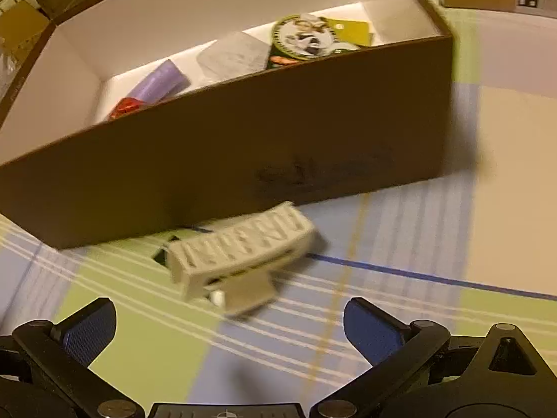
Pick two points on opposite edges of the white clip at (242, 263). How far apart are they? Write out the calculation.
True size: about 8.7 cm
Edge pixels: (178, 287), (315, 238)
Apparent size = sqrt((315 - 178)^2 + (287 - 238)^2) = 145 px
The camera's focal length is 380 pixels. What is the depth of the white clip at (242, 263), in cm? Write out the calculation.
Distance = focal length * true size / apparent size = 380 * 8.7 / 145 = 22.8 cm
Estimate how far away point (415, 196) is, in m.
0.23
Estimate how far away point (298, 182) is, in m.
0.24
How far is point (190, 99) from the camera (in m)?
0.18
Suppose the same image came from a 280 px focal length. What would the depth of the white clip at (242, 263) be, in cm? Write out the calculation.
Distance = focal length * true size / apparent size = 280 * 8.7 / 145 = 16.8 cm
